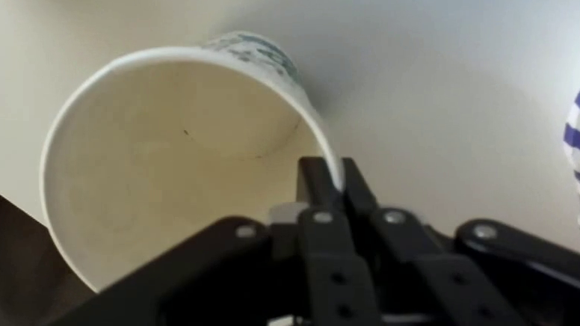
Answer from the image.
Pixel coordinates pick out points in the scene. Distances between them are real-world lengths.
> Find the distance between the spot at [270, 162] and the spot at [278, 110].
2.5 centimetres
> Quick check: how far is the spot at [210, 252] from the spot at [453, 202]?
19.1 centimetres
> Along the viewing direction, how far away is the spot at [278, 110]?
25.5 centimetres
